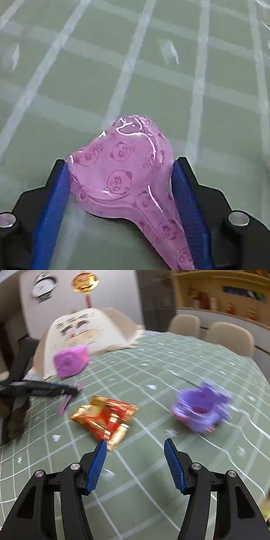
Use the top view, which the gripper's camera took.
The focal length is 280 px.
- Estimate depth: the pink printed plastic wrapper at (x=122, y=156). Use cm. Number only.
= 12.7
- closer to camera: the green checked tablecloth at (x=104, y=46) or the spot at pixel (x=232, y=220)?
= spot at pixel (x=232, y=220)
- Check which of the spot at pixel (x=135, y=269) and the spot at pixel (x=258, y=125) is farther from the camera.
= spot at pixel (x=258, y=125)
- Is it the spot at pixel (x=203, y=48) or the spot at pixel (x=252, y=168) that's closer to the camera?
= spot at pixel (x=252, y=168)
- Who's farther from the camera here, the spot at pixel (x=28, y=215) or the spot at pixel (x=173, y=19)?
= spot at pixel (x=173, y=19)
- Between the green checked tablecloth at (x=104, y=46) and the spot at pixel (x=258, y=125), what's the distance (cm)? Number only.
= 11.1
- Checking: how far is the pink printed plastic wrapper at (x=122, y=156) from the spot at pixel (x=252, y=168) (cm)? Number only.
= 7.7
